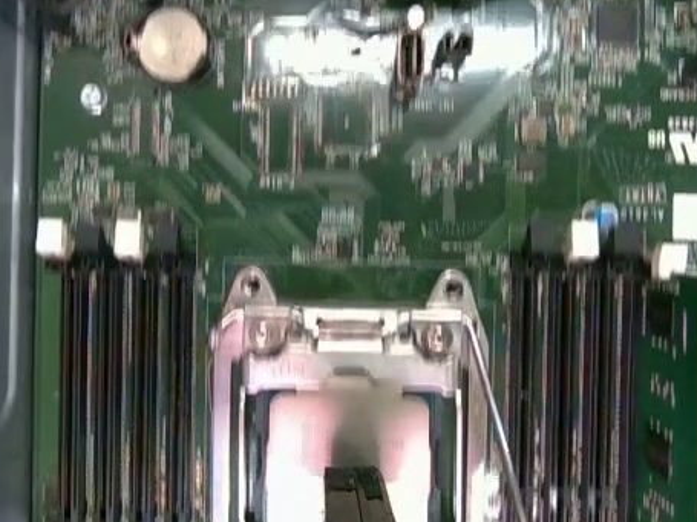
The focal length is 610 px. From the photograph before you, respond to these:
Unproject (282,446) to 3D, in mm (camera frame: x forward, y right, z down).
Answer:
(162, -18, 49)

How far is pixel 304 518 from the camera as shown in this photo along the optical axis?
0.530 ft

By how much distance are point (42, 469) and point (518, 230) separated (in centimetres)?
15.0

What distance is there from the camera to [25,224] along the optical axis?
0.165 meters

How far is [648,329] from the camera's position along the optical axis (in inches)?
6.24

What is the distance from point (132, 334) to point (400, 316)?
75 mm

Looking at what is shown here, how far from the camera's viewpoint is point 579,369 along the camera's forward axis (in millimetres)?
167

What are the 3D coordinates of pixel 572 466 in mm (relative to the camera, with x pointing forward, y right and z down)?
(168, 60, 56)

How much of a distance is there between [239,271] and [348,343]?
0.119ft

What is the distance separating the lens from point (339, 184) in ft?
0.554

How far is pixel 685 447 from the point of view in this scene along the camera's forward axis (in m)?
0.144

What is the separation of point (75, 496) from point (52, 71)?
12.2cm

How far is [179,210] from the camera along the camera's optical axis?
169 mm

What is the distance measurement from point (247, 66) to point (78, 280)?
0.250ft

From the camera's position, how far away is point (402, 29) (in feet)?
0.549

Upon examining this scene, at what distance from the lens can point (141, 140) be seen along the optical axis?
168 millimetres

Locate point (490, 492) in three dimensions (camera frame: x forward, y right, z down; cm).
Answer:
(16.9, 3.9, 6.3)

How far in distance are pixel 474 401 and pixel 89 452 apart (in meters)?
0.108
